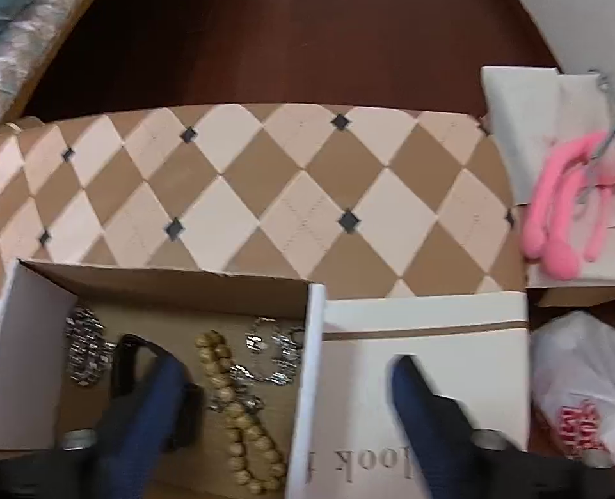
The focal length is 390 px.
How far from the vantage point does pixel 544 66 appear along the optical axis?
2.920 feet

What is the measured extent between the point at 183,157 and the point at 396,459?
25.9 centimetres

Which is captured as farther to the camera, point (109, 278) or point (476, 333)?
point (476, 333)

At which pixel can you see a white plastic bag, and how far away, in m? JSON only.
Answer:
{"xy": [591, 394], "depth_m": 0.458}

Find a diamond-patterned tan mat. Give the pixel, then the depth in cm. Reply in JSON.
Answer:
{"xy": [261, 190], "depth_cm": 27.4}

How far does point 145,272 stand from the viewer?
18.0 cm

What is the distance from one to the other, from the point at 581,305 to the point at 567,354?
0.333 ft

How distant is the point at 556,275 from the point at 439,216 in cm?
30.6

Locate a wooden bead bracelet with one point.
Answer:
[239,416]

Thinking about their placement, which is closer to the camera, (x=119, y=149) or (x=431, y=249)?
(x=431, y=249)

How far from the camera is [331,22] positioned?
1013 millimetres

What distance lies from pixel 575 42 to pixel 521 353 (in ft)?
3.08

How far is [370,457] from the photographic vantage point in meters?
0.20

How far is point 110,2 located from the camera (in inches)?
46.41

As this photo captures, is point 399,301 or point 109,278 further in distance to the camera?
point 399,301

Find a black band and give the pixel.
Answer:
(133, 362)

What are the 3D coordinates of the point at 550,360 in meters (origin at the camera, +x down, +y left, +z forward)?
(0.179, -0.403, 0.544)

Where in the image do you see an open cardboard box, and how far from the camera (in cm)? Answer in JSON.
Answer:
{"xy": [310, 349], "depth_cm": 16.1}

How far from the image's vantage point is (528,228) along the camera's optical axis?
0.51m

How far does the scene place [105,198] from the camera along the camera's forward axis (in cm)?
28.1

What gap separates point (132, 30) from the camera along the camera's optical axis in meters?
1.07

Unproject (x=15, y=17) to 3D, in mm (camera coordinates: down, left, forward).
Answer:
(-382, 460, 420)
